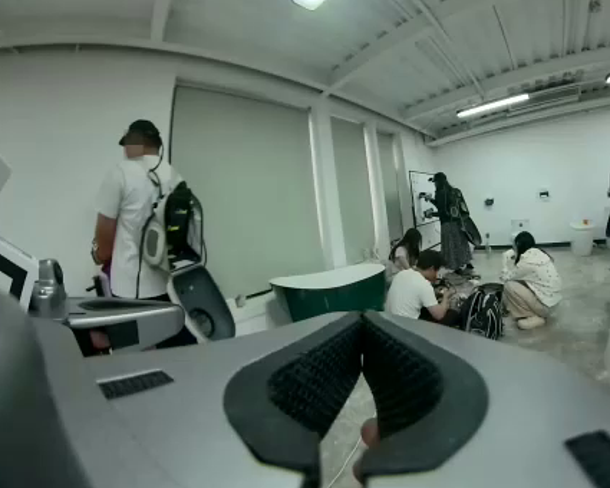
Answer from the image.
Which one is deeper in the image, the surface at x=249, y=35 or the surface at x=303, y=85?
The surface at x=303, y=85
dist the surface at x=497, y=55 to the surface at x=249, y=35?
287 cm
The surface at x=340, y=309 — depth?
177 cm
What distance separates the surface at x=497, y=55 from the camera?
128 cm
